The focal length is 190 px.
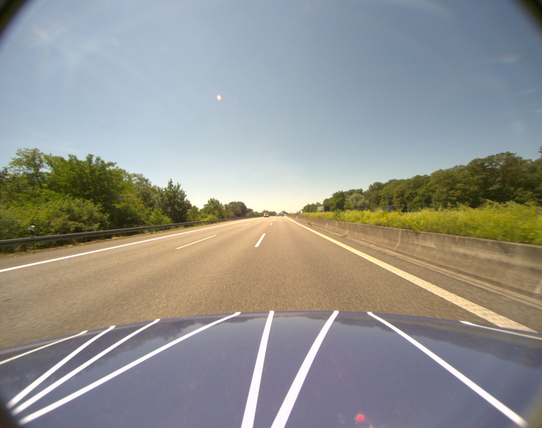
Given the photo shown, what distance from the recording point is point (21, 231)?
10.8 meters

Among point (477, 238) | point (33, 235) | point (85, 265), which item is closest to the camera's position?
point (477, 238)

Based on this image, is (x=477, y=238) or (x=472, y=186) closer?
(x=477, y=238)

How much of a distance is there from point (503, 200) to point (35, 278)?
105 meters

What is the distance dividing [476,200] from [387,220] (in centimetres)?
8827

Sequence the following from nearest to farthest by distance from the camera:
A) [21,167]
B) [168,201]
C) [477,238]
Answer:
[477,238] → [168,201] → [21,167]

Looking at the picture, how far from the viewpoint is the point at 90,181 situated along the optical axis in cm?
1803

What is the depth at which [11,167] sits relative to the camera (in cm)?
3964

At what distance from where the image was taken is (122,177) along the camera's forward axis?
18797 mm

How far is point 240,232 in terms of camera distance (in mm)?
17733

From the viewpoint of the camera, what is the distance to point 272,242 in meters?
10.9

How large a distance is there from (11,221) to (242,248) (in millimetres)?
12917

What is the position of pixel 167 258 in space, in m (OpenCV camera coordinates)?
(-4.22, 1.70, 7.69)

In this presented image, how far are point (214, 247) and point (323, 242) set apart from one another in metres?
5.81

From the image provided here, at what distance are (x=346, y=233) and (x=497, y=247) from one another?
26.0 feet

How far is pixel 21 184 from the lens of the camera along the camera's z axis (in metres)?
34.4

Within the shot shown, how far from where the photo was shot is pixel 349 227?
1160 centimetres

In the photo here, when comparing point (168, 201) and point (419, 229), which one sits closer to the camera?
point (419, 229)

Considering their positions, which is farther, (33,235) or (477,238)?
(33,235)

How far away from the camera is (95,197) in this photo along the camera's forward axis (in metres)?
17.9

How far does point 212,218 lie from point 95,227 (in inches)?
1126

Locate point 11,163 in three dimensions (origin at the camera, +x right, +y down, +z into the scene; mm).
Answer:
(-50918, -10255, 37175)

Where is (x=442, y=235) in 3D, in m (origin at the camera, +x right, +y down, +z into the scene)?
(4.92, 0.54, 5.50)
